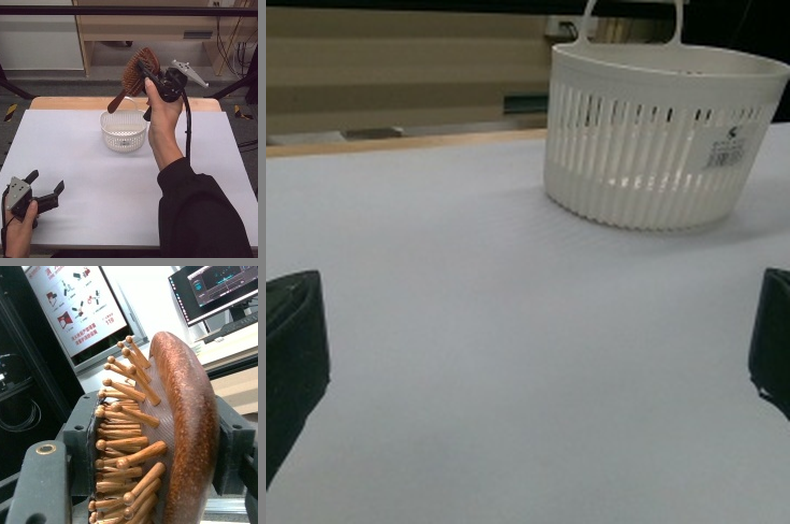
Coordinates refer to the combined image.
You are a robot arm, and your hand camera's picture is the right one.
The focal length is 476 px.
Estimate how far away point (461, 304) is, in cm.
23.9
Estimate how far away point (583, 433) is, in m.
0.18
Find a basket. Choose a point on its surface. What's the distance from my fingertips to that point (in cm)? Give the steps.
Where the fingertips would meet: at (527, 293), depth ≈ 11.4 cm
Basket: at (662, 131), depth ≈ 27.6 cm
Ahead = object depth − fingertip depth = 27.6 − 11.4 = 16.2 cm
Right of the fingertips ≈ 9.2 cm
Down from the fingertips ≈ -8.3 cm
Straight-line distance = √(ahead² + right² + down²) = √(16.2² + 9.2² + (-8.3)²) = 20.4 cm
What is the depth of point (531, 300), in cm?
24.6
